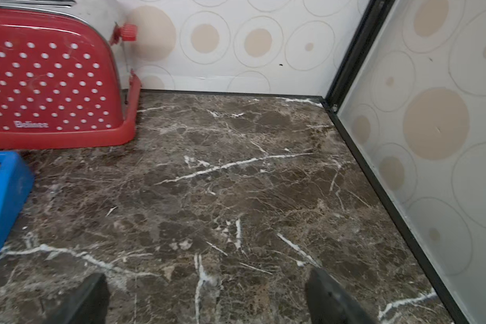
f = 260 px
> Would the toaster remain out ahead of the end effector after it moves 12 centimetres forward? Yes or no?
Yes.
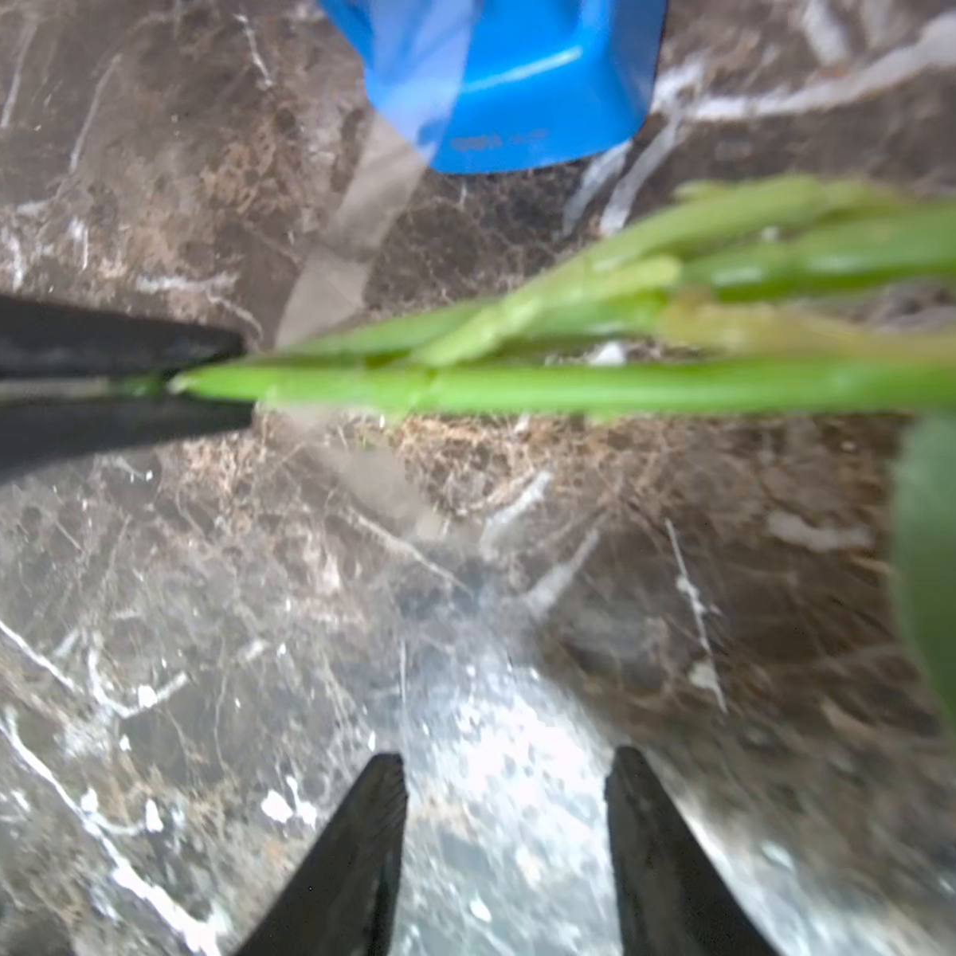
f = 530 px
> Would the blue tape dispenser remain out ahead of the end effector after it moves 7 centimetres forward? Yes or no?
No.
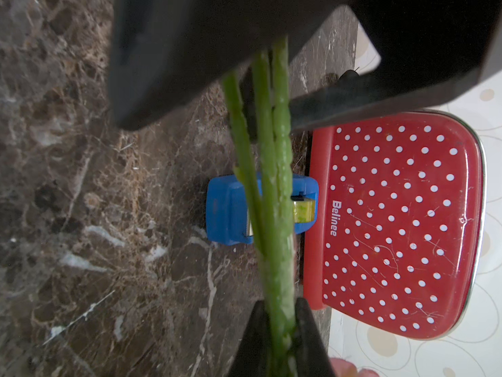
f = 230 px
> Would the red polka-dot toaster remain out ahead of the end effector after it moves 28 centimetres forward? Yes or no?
No.
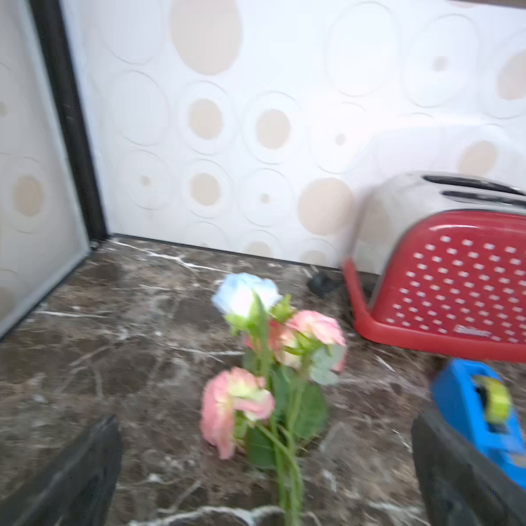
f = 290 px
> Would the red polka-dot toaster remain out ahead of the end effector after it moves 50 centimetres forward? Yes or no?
No.
